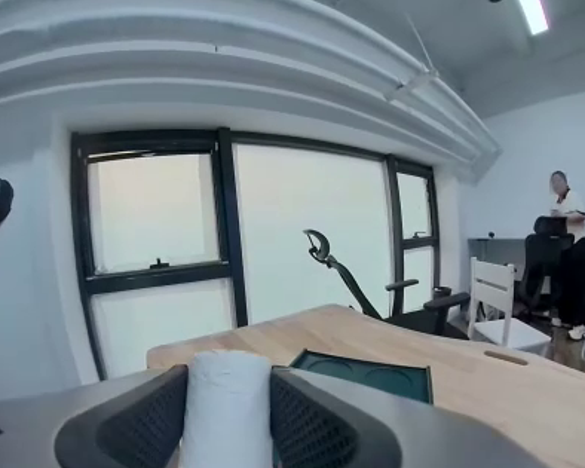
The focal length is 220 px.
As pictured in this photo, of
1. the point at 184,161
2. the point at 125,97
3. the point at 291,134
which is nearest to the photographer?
the point at 125,97

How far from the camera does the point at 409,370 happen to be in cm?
36.6

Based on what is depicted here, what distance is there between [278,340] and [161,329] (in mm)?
877

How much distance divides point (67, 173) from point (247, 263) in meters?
1.191

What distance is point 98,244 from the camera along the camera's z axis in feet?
3.091

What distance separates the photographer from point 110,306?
94.1 centimetres

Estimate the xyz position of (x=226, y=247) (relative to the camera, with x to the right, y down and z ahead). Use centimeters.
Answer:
(-39.8, 8.0, 131.7)

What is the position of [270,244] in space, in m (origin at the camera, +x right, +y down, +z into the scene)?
(-0.144, 0.070, 1.527)

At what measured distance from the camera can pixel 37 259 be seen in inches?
21.45

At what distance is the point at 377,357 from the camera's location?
55.0 cm

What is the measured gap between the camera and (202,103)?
3.334ft

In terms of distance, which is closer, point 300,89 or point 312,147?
point 300,89

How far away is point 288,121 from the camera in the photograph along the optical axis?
1.388 meters

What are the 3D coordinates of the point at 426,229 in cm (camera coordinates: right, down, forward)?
(168.3, -7.3, 274.8)

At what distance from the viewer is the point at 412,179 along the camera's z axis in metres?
2.594

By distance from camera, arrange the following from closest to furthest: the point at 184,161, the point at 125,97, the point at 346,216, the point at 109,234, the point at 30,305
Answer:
the point at 30,305 < the point at 125,97 < the point at 109,234 < the point at 184,161 < the point at 346,216

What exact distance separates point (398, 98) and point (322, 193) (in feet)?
3.077

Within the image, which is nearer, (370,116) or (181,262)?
(181,262)

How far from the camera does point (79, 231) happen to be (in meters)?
0.839

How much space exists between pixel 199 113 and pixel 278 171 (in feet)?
2.231

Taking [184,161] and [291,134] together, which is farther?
[291,134]

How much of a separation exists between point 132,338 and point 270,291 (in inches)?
37.27

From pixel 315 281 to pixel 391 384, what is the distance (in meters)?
1.399
